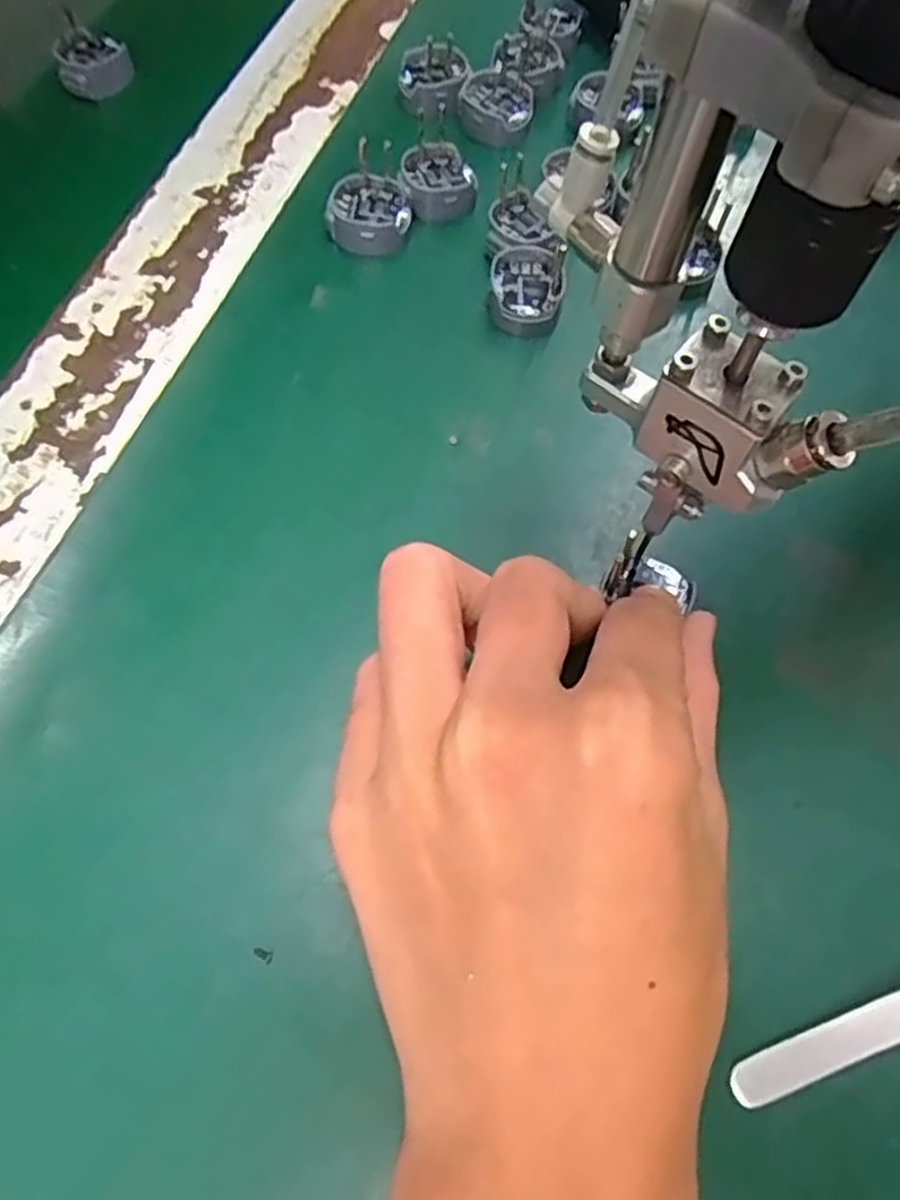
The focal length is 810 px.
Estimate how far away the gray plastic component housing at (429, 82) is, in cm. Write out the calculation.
Opposite edges: (433, 38), (433, 114)
Physical span: about 3.0 cm
Span in pixels = 114 - 38 = 76 px
Distance from the camera = focal length * physical span / span in pixels = 810 * 3.0 / 76 = 32.0 cm
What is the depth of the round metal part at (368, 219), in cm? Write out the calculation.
Opposite edges: (324, 214), (412, 214)
Physical span: about 3.1 cm
Span in pixels = 412 - 324 = 88 px
Distance from the camera = focal length * physical span / span in pixels = 810 * 3.1 / 88 = 28.5 cm
